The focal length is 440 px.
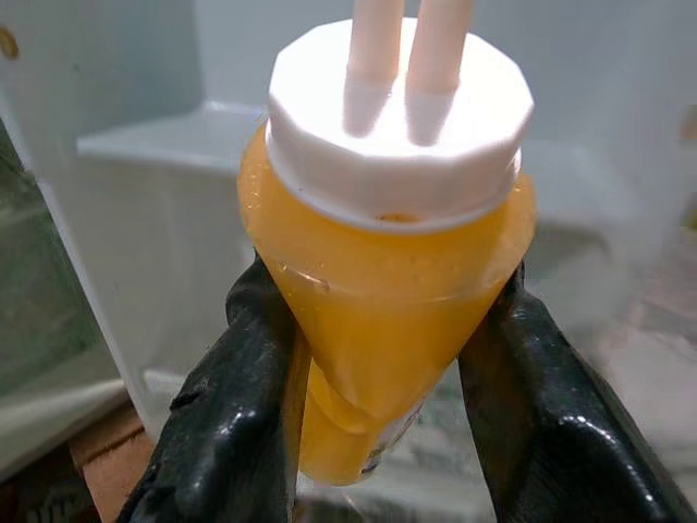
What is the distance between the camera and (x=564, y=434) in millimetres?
57

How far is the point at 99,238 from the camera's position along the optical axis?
294mm

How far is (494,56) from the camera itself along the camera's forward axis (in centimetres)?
6.5

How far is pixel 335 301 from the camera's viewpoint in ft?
0.20

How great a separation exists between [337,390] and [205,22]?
0.24m

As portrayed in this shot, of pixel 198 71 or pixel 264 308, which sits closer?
pixel 264 308

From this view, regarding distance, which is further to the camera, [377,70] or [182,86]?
[182,86]

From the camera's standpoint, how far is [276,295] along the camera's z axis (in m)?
0.07

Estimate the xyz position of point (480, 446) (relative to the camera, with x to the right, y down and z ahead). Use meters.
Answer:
(0.024, 0.034, 0.079)

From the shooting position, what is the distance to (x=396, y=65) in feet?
0.20

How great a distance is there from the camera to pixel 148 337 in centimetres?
36.8

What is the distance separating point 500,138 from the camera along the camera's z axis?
5.6cm

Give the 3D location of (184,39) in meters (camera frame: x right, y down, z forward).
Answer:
(-0.095, -0.125, 0.256)

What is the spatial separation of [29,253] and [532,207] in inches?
21.59

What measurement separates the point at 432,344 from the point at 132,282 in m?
0.32
